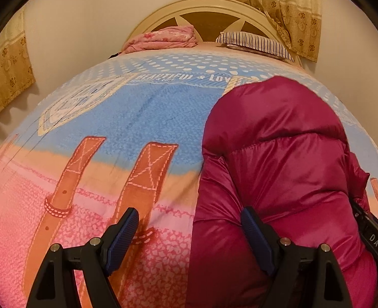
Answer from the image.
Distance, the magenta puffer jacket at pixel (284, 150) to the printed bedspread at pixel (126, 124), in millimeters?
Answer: about 224 millimeters
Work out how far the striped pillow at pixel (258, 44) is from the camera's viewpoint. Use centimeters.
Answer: about 90.5 centimeters
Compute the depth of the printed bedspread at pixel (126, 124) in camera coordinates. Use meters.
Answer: about 0.238 meters
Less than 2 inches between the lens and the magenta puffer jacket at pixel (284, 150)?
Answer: no
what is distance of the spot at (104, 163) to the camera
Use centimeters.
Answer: about 18.1 centimeters
